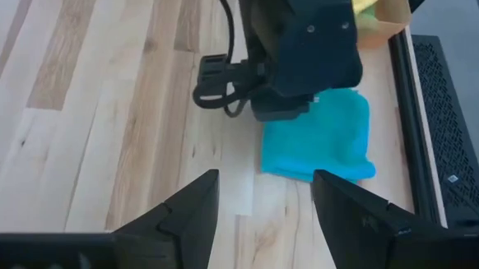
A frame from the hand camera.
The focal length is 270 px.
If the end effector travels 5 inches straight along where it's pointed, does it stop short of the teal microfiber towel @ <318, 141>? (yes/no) Yes
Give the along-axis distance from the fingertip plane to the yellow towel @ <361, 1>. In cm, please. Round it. Still 35 centimetres.
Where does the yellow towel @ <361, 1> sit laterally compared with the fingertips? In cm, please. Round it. 17 centimetres to the right, roughly.
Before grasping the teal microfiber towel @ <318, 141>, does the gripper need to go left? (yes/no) No
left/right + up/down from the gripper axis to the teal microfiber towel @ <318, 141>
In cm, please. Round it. Go 10 centimetres to the right and 8 centimetres down.
